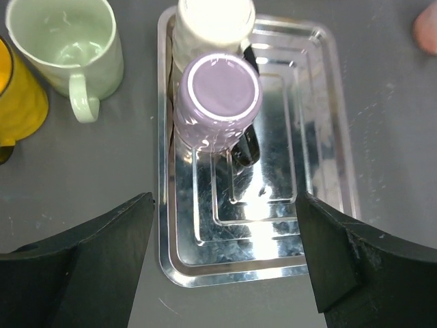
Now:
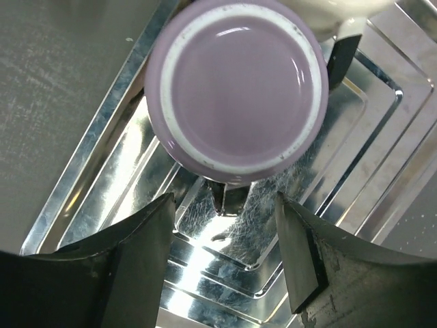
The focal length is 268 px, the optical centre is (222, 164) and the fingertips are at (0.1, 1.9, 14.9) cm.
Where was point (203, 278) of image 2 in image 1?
[272, 223]
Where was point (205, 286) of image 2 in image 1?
[276, 228]
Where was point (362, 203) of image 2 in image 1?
[322, 126]
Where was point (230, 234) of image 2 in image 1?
[267, 186]
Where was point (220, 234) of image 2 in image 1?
[261, 189]
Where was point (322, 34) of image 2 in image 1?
[238, 55]
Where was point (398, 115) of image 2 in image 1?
[300, 73]
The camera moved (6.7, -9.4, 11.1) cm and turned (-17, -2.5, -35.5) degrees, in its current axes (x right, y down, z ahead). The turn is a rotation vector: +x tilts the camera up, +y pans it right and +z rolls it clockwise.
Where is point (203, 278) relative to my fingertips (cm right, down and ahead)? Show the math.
Match in image 1: (272, 223)
Lens distortion: small
Corrected for the turn = (272, 223) rotated by (17, 2.5, 35.5) degrees = (263, 168)
Shift in y = 168 − 278 = -110 px
Pixels from centre = 168 − 164 = 4 px
Depth = (focal length × move down − pixels from centre × move ahead) ÷ shift = (268 × (-9.4) − 4 × 11.1) ÷ (-110) = (-2519.2 − 44.4) ÷ (-110) = -2563.6 ÷ (-110) = 23.3 cm
Right of the camera = (x − centre x) × depth ÷ focal length = (203 − 222) × 23.3 ÷ 268 = -1.7 cm
Down from the camera = (y − centre y) × depth ÷ focal length = (278 − 164) × 23.3 ÷ 268 = 9.9 cm
Offset = (right, down, depth) − fingertips = (-1.7, 9.9, 23.3) − (0.1, 1.9, 14.9) = (-1.8, 8.0, 8.4) cm
Between the fingers? no
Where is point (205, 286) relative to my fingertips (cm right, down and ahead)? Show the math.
Match in image 1: (276, 228)
Lens distortion: small
Corrected for the turn = (276, 228) rotated by (17, 2.5, 35.5) degrees = (263, 174)
Shift in y = 174 − 286 = -112 px
Pixels from centre = 174 − 164 = 10 px
Depth = (focal length × move down − pixels from centre × move ahead) ÷ shift = (268 × (-9.4) − 10 × 11.1) ÷ (-112) = (-2519.2 − 111) ÷ (-112) = -2630.2 ÷ (-112) = 23.5 cm
Right of the camera = (x − centre x) × depth ÷ focal length = (205 − 222) × 23.5 ÷ 268 = -1.5 cm
Down from the camera = (y − centre y) × depth ÷ focal length = (286 − 164) × 23.5 ÷ 268 = 10.7 cm
Offset = (right, down, depth) − fingertips = (-1.5, 10.7, 23.5) − (0.1, 1.9, 14.9) = (-1.6, 8.8, 8.6) cm
Between the fingers? no
